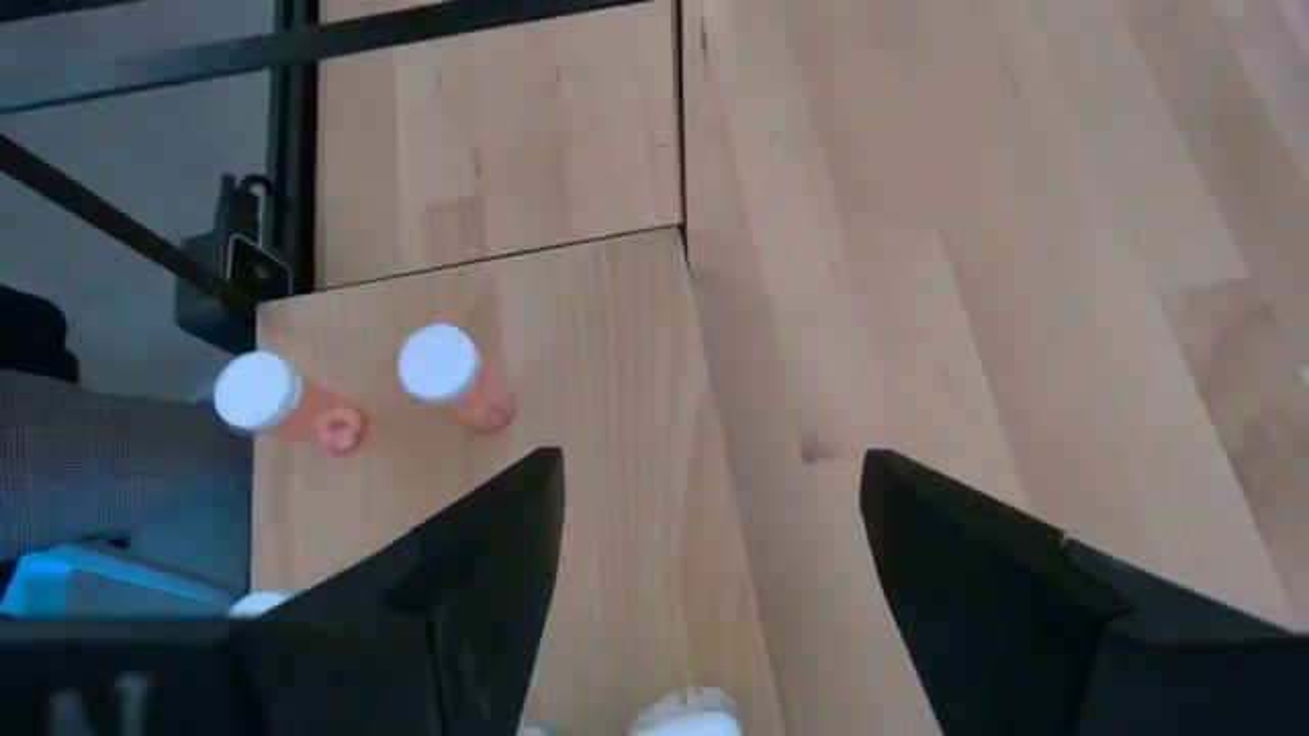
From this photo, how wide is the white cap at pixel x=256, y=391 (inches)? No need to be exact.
about 1 in
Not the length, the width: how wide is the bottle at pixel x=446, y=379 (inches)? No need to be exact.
about 1 in
